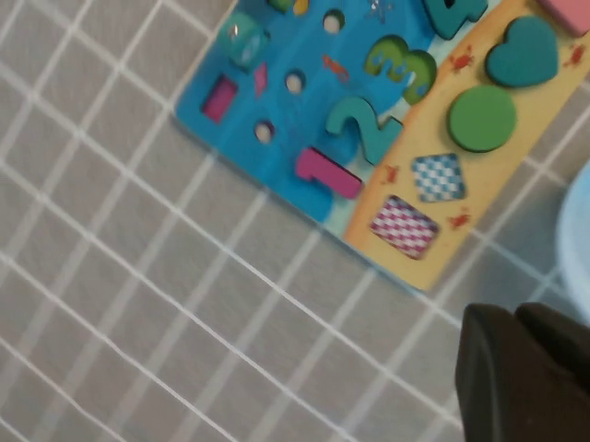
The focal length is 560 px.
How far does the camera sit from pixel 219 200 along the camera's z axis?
0.332 metres

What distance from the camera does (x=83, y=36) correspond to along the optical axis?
0.326 metres

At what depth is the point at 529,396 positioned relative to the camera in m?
0.075

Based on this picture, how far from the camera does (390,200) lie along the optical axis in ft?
1.001

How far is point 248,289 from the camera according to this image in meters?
0.321

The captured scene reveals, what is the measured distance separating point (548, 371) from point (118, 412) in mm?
315

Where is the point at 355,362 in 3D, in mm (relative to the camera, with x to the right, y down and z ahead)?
(37, 75, 312)

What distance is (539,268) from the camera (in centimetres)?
28.7

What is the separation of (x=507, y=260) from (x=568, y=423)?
240mm

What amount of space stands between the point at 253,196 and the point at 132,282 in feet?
0.294

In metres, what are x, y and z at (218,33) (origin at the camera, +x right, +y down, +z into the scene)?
(-0.039, -0.108, 0.310)

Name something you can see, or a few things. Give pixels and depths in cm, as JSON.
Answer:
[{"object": "board", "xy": [268, 102], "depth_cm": 31.4}]

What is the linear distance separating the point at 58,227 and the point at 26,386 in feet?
0.349

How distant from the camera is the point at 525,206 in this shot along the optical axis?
0.292 m

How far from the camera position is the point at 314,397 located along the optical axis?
0.320m
